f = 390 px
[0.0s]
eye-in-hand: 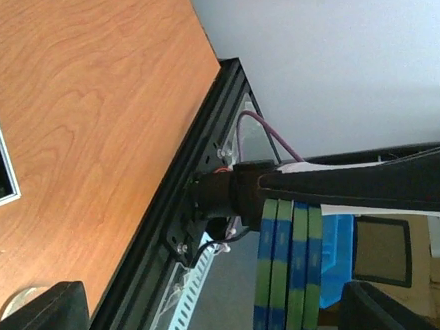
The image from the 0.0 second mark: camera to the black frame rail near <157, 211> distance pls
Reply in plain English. The distance from the camera to the black frame rail near <157, 211> is 480 mm.
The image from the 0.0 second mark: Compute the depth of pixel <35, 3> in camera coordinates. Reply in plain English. The camera is separated from pixel <35, 3> by 356 mm.
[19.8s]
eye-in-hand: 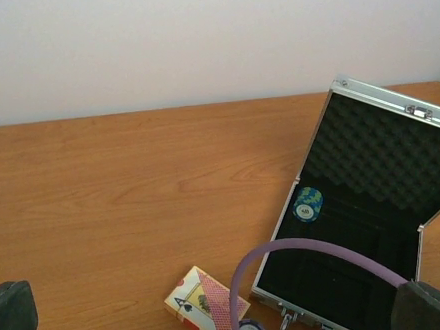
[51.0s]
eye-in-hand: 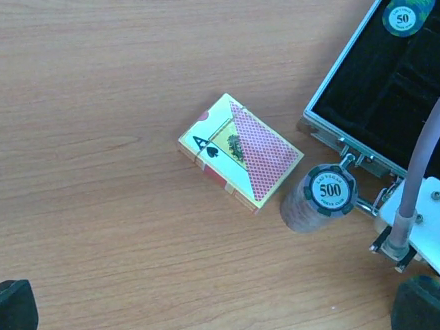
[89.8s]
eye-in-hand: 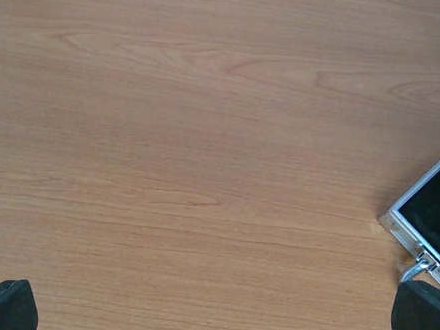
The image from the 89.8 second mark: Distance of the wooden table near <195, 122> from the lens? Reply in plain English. Seen from the camera, the wooden table near <195, 122> lies at a depth of 430 mm.
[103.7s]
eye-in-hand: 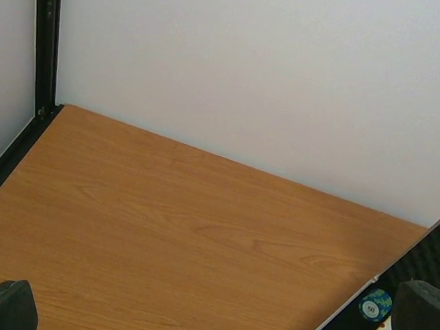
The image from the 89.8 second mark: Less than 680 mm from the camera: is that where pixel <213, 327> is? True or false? true
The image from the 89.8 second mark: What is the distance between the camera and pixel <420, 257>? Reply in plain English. Measured from the camera, pixel <420, 257> is 366 mm away.
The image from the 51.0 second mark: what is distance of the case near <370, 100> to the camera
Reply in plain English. Looking through the camera, the case near <370, 100> is about 369 mm away.
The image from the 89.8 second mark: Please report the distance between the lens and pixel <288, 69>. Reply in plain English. From the look of it, pixel <288, 69> is 475 mm from the camera.
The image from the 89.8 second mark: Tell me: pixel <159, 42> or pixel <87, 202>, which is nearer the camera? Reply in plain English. Checking pixel <159, 42> against pixel <87, 202>, the one with less depth is pixel <87, 202>.
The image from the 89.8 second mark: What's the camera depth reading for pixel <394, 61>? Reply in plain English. Pixel <394, 61> has a depth from the camera of 498 mm.
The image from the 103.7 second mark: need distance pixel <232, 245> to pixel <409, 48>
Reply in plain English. In the real scene, pixel <232, 245> and pixel <409, 48> are separated by 437 mm, point to point.
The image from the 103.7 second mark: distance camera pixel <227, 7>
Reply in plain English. The distance between the camera and pixel <227, 7> comes out to 632 mm.
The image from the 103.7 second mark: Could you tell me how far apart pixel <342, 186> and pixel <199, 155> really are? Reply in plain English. Pixel <199, 155> lies at a distance from pixel <342, 186> of about 314 mm.
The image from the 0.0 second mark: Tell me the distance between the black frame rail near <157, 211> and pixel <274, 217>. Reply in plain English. The vector from the black frame rail near <157, 211> to pixel <274, 217> has a length of 397 mm.
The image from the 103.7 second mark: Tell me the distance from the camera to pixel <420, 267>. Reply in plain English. The distance between the camera and pixel <420, 267> comes out to 594 mm.
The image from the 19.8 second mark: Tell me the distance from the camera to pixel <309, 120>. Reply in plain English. The depth of pixel <309, 120> is 792 mm.
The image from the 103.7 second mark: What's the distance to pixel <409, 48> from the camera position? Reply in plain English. Relative to the camera, pixel <409, 48> sits at a depth of 642 mm.
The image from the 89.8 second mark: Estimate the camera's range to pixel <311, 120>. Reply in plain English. The distance between the lens and pixel <311, 120> is 447 mm.
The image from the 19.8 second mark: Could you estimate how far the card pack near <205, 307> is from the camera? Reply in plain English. The scene depth at the card pack near <205, 307> is 489 mm.
